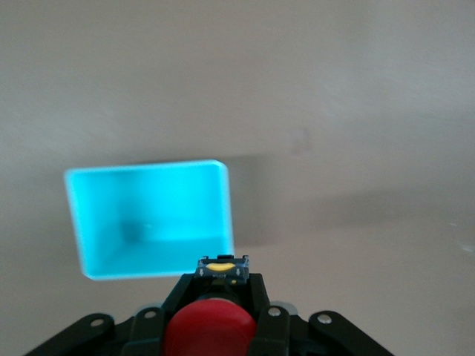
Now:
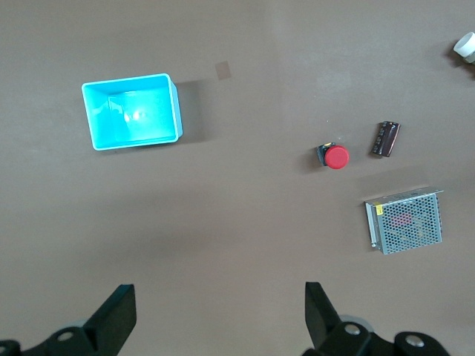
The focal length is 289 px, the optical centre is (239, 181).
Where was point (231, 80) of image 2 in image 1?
[312, 156]
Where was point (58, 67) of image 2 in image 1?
[31, 122]
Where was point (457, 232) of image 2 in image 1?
out of view
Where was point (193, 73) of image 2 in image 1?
[251, 141]
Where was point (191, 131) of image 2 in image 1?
[242, 230]
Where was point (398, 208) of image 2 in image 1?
out of view
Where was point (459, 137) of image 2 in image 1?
out of view
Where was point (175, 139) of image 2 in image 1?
hidden
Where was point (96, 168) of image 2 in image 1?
[88, 276]
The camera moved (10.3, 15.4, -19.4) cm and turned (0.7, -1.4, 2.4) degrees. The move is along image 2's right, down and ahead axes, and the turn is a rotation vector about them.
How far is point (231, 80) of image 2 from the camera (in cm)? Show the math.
Match in image 1: (312, 156)
Lens distortion: small
Without the rotation = (312, 156) rotated by (-0.7, 1.4, -2.4) degrees = (318, 156)
Disparity in x = 318 − 231 = 87 px
Pixels from centre = 318 − 239 = 79 px
Depth = (focal length × move right − pixels from centre × move ahead) / disparity = (289 × 10.3 − 79 × (-19.4)) / 87 = (2976.7 − (-1532.6)) / 87 = 4509.3 / 87 = 51.8 cm
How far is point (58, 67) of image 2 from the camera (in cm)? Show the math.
Match in image 1: (31, 122)
Lens distortion: small
Without the rotation = (31, 122) rotated by (-0.7, 1.4, -2.4) degrees = (40, 135)
Disparity in y = 135 − 67 = 68 px
Pixels from centre = 135 − 181 = -46 px
Depth = (focal length × move down − pixels from centre × move ahead) / disparity = (289 × 15.4 − (-46) × (-19.4)) / 68 = (4450.6 − 892.4) / 68 = 3558.2 / 68 = 52.3 cm
